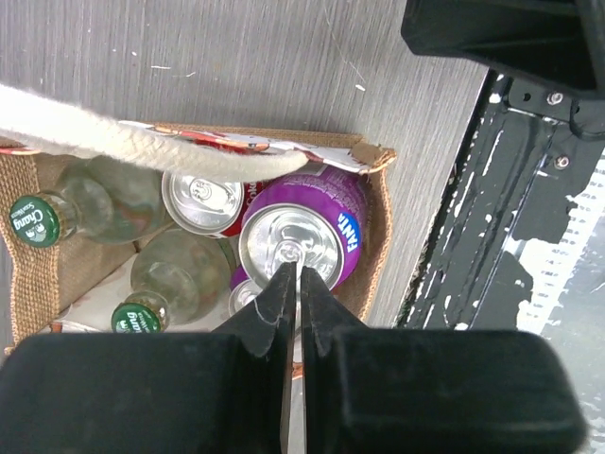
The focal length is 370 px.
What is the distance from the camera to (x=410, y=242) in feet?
1.126

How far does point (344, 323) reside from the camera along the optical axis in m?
0.087

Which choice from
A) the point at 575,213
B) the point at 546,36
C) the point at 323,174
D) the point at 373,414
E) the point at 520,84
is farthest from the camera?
the point at 575,213

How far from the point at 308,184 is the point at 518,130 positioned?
228mm

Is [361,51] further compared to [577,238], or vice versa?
[577,238]

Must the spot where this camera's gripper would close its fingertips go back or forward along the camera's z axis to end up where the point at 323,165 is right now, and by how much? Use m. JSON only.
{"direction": "forward", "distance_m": 0.042}

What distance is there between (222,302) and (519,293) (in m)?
0.275

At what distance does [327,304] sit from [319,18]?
0.271m

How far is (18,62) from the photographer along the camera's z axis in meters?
0.323

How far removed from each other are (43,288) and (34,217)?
2.70 inches

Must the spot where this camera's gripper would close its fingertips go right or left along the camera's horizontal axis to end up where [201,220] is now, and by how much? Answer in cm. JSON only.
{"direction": "left", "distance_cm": 6.0}

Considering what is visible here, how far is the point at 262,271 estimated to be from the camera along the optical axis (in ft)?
0.612

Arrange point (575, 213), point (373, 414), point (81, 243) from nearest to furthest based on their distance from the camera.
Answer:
point (373, 414)
point (81, 243)
point (575, 213)

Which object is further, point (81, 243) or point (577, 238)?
point (577, 238)

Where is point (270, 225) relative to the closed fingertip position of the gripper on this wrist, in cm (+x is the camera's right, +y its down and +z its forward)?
(-1.3, -1.8, 2.9)

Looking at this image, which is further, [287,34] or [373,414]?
[287,34]

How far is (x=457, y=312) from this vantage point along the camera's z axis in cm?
36.0

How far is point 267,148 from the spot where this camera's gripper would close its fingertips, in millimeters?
67

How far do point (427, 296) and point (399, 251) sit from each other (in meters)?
0.056

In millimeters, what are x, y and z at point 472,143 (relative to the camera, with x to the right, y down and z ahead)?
(145, -73, 314)

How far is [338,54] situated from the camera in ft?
0.990

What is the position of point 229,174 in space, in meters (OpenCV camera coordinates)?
(-0.023, -0.017, 0.117)

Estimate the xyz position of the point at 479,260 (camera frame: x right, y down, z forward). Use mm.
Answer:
(166, 30, 344)

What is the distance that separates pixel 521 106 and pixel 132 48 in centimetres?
32.7

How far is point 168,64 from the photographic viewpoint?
1.030 ft

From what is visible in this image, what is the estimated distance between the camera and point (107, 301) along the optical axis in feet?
0.885

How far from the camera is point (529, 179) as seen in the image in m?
0.317
